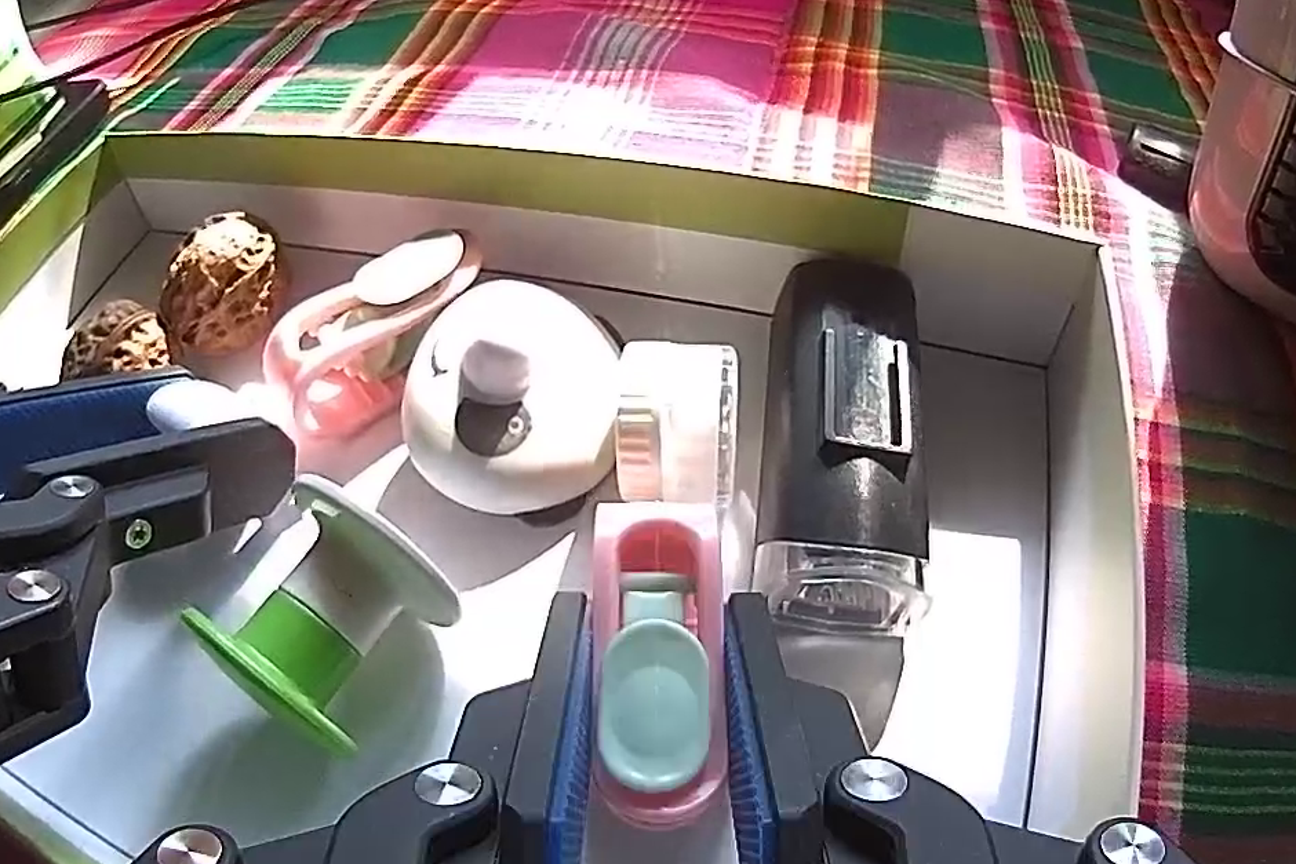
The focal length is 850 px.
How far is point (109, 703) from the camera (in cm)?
12.7
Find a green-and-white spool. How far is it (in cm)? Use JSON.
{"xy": [317, 600], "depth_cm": 11.3}
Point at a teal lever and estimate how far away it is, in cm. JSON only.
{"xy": [655, 710], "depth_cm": 10.2}
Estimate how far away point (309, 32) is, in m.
0.28
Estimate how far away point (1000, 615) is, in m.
0.13
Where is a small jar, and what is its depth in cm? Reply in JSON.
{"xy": [676, 420], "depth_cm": 13.0}
